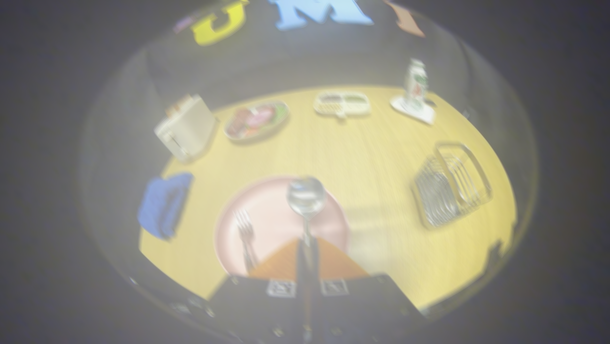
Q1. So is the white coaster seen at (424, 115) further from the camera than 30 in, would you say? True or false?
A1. False.

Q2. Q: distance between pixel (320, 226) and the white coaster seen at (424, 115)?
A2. 18.1 in.

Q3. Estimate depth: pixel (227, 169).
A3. 12.7 in.

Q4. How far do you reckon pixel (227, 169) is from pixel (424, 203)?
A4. 15.3 in.

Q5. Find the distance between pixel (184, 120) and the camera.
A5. 11.5 in.

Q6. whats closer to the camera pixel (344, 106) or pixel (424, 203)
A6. Pixel (424, 203).

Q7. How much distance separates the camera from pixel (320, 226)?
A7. 8.1 in.

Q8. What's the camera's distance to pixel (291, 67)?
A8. 18.2 in.

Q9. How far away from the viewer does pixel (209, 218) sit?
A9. 9.8 in.

